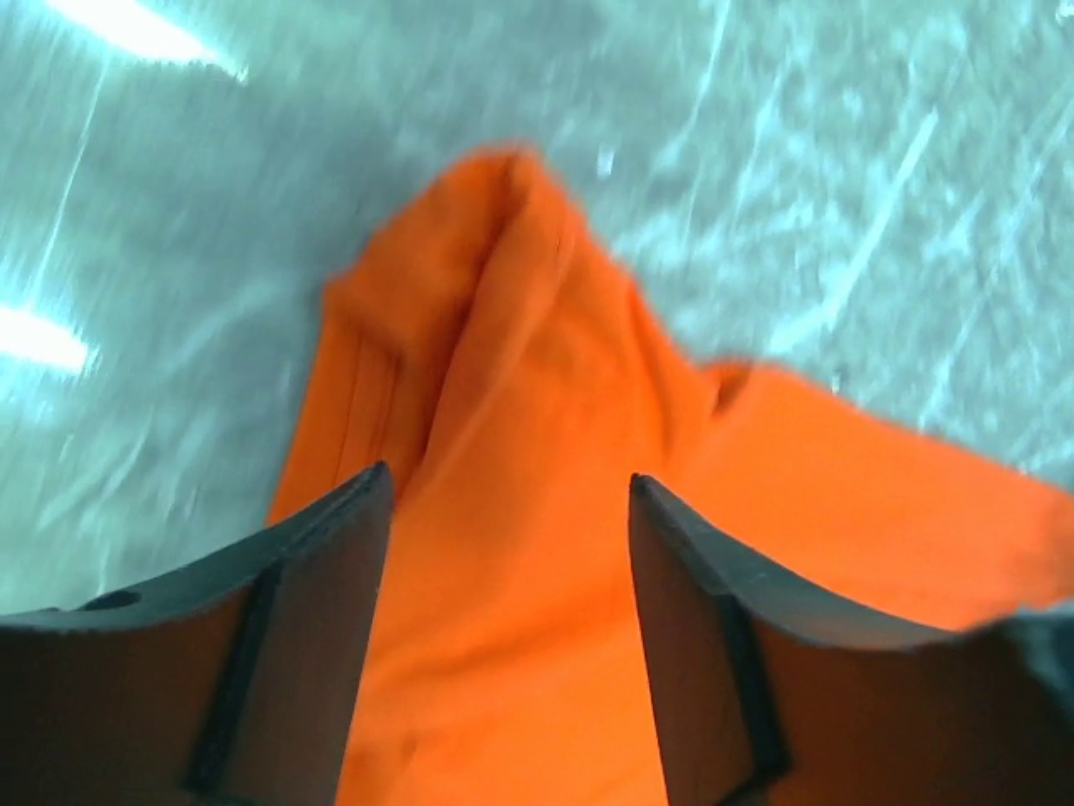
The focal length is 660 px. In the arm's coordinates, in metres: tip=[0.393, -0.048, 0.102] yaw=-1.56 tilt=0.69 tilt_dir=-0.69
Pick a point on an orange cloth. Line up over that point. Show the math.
Orange cloth: pixel (497, 361)
Spot straight below the gripper: (406, 385)
Offset right in the picture ≈ 0.028 m
Offset up in the picture ≈ 0.007 m
Picture right, in the arm's axes = (cos(yaw), sin(yaw)) = (cos(-1.56), sin(-1.56)) = (0.011, -1.000)
Picture up, in the arm's axes = (-sin(yaw), cos(yaw)) = (1.000, 0.011)
Move = offset right * picture right + offset up * picture up = 0.028 * (0.011, -1.000) + 0.007 * (1.000, 0.011) = (0.007, -0.028) m
Goal = tip + move = (0.393, -0.048) + (0.007, -0.028) = (0.400, -0.076) m
Distance to move = sqrt(0.007^2 + (-0.028)^2) = 0.029 m
Lined up to begin with (within 0.02 m)? 0.029 >= 0.02, so no
